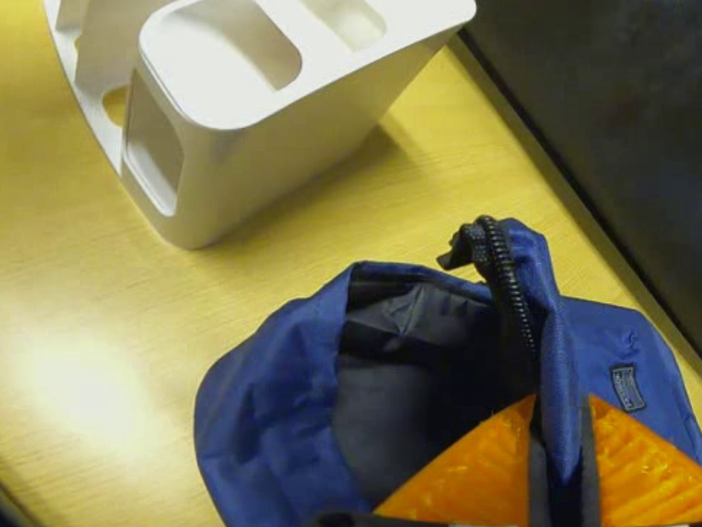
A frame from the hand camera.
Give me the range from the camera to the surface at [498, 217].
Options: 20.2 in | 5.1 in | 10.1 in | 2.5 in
20.2 in
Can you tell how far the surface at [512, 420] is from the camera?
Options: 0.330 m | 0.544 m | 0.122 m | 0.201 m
0.122 m
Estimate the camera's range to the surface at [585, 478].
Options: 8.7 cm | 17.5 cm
8.7 cm
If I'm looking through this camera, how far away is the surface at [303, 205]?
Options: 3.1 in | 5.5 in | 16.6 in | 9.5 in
16.6 in
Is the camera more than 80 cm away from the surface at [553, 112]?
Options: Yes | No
No
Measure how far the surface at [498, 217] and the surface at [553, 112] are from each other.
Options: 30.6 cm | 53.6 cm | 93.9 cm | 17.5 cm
17.5 cm
